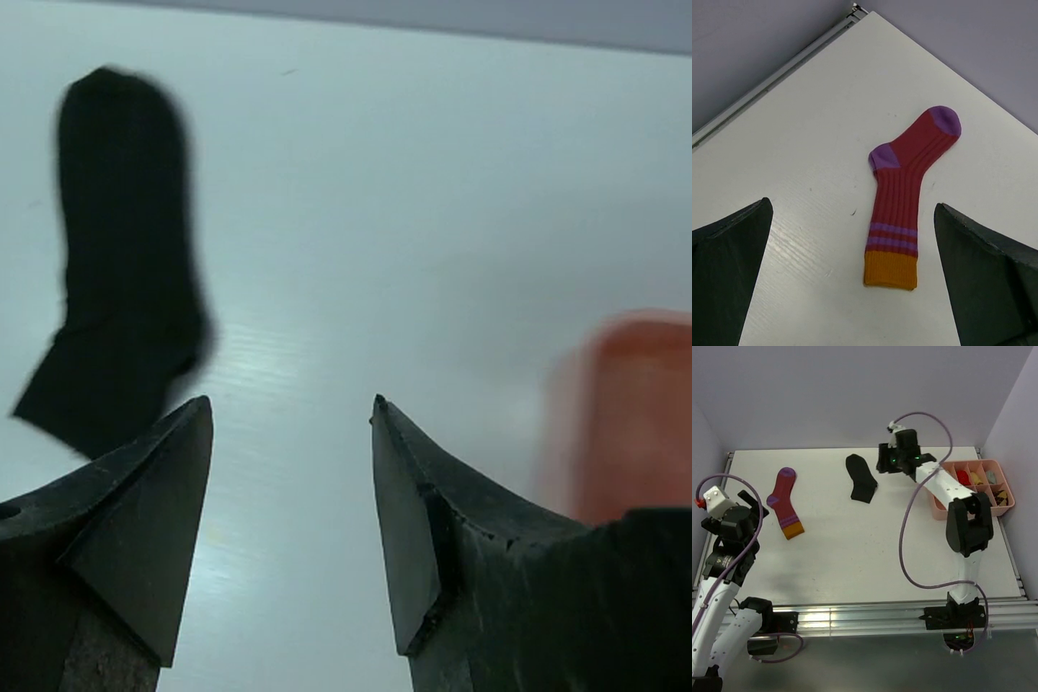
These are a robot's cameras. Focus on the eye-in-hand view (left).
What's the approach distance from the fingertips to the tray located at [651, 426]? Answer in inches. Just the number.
3.2
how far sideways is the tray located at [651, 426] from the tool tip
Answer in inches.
right by 7.5
